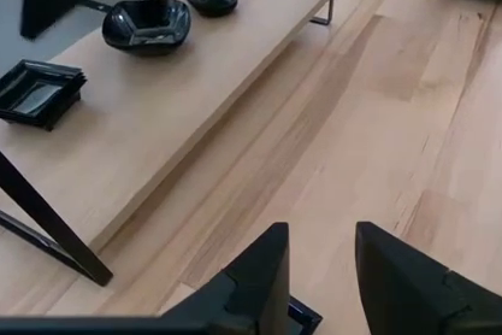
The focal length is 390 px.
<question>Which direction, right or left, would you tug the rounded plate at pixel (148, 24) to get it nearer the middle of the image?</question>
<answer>right</answer>
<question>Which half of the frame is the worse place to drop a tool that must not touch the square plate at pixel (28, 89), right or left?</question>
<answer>left</answer>
